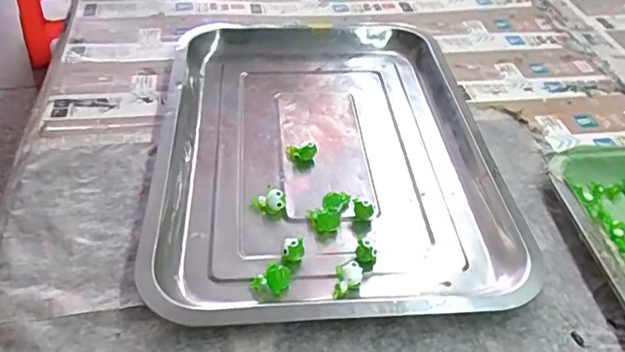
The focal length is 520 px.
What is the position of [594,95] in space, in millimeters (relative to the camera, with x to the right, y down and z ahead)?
(290, -82, 539)

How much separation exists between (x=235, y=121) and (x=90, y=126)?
0.407 feet

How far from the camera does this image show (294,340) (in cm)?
31.9

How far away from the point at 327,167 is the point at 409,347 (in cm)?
16.6

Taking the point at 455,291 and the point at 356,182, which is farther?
the point at 356,182

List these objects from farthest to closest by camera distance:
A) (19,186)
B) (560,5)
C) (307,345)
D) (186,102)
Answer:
(560,5), (186,102), (19,186), (307,345)

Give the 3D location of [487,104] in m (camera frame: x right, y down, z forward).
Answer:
(0.172, -0.070, 0.515)

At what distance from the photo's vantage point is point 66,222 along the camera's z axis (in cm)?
37.2

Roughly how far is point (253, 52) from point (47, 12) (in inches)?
62.69

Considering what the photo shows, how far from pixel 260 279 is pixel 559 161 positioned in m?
0.261

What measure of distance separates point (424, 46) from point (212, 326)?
1.169 ft

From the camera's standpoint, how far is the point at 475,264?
0.361 metres

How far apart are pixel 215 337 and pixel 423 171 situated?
0.213 m

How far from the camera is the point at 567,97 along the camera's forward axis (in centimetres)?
53.4

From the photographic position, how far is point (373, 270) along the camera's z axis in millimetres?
359

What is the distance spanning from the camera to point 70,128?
17.59 inches

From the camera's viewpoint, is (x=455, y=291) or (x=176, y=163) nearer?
(x=455, y=291)

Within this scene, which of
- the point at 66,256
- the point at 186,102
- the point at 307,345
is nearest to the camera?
the point at 307,345

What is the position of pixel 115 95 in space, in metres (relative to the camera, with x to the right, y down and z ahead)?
(-0.181, -0.074, 0.480)

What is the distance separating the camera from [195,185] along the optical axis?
406 millimetres

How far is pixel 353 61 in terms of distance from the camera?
0.538 meters

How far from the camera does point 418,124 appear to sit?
0.477m
